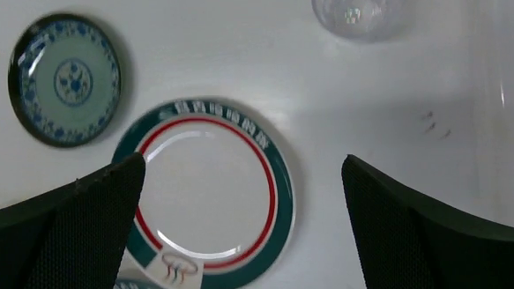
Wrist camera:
forward end effector travel left to the white teal-rimmed plate @ (205, 195): 8.5 cm.
required lateral move for the white teal-rimmed plate @ (205, 195): Left.
